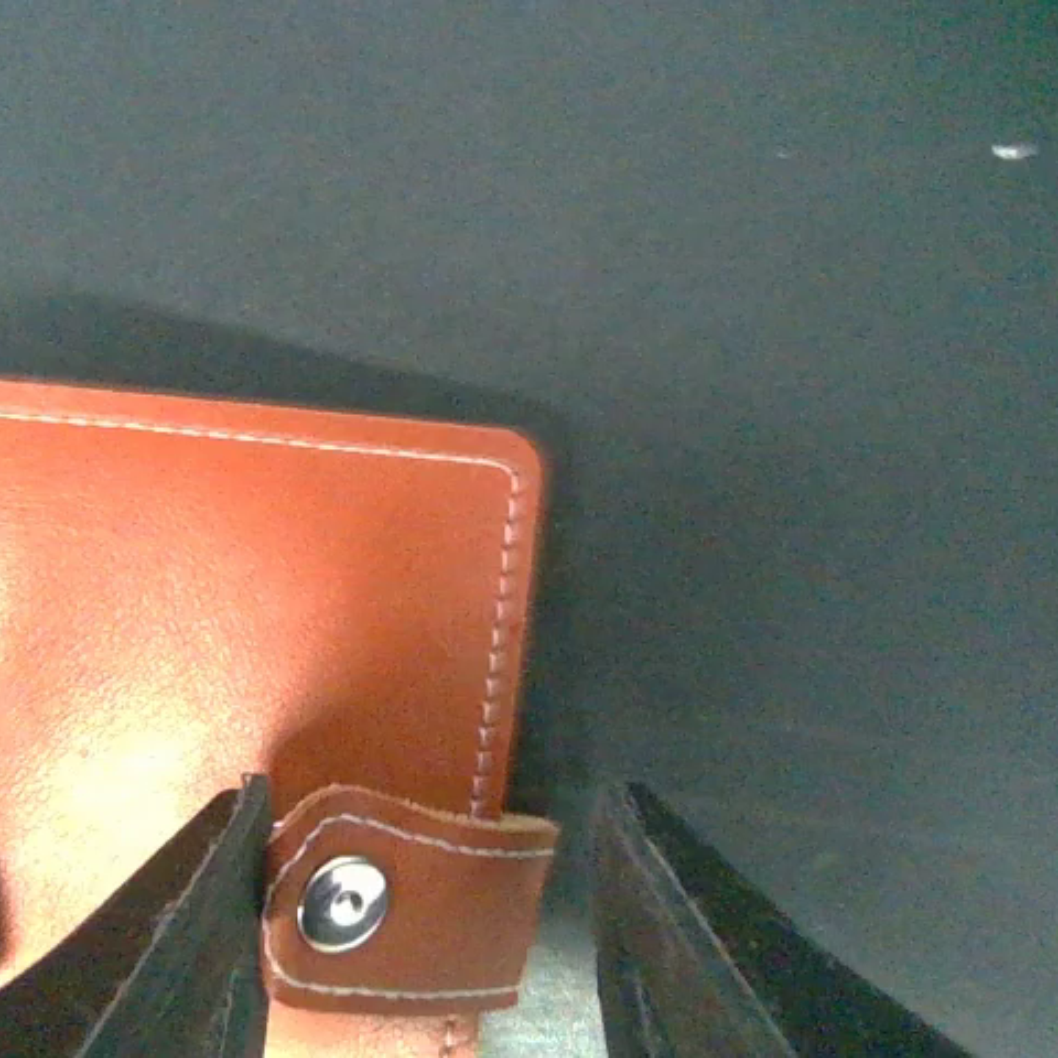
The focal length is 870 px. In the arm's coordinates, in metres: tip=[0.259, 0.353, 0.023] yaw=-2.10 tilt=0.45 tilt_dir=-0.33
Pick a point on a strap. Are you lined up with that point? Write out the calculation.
Strap: at (411, 893)
Spot straight below the gripper: (437, 832)
Gap right in the image ≈ -0.003 m
Gap up in the image ≈ -0.005 m
Image right, in the arm's axes = (cos(yaw), sin(yaw)) = (cos(-2.10), sin(-2.10)) = (-0.505, -0.863)
Image up, in the arm's axes = (-sin(yaw), cos(yaw)) = (0.863, -0.505)
Move = gap right × image right + gap up × image up = -0.003 × (-0.505, -0.863) + (-0.005) × (0.863, -0.505) = (-0.003, 0.005) m
Target = tip + move = (0.259, 0.353) + (-0.003, 0.005) = (0.256, 0.358) m
Distance to move = √((-0.003)² + 0.005²) = 0.006 m
Lined up (within 0.02 m)? 0.006 < 0.02, so yes
